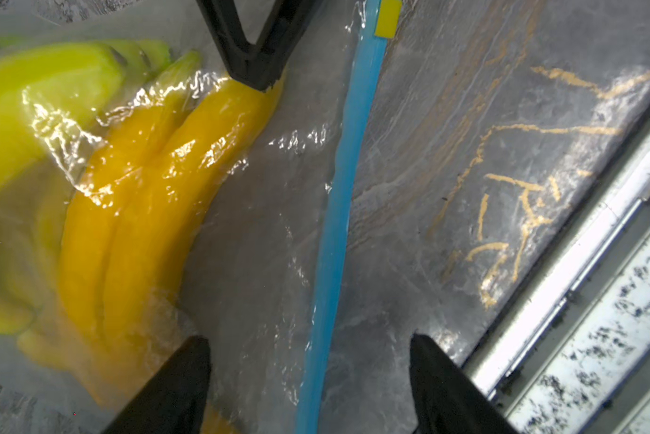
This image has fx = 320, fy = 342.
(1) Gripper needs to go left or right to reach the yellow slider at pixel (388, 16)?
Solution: Right
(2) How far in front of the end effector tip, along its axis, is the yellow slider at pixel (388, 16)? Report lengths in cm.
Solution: 9.3 centimetres
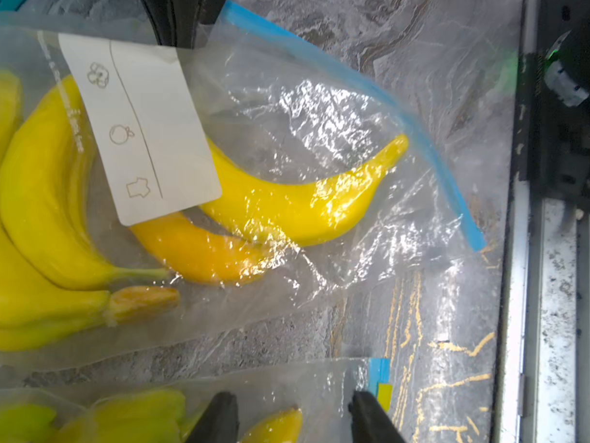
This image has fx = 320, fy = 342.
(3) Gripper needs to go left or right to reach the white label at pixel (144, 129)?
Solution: Left
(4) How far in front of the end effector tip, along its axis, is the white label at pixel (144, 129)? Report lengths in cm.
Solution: 8.2 centimetres
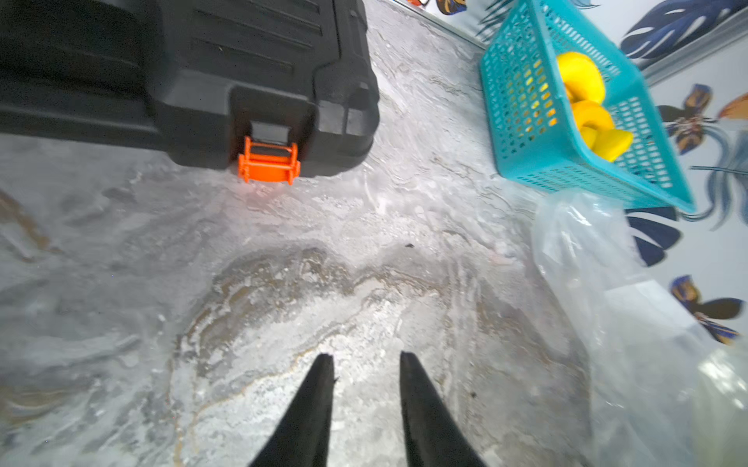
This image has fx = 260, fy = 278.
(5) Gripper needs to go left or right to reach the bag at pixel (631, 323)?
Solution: Right
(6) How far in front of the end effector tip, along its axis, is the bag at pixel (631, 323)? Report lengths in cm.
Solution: 12.5 centimetres
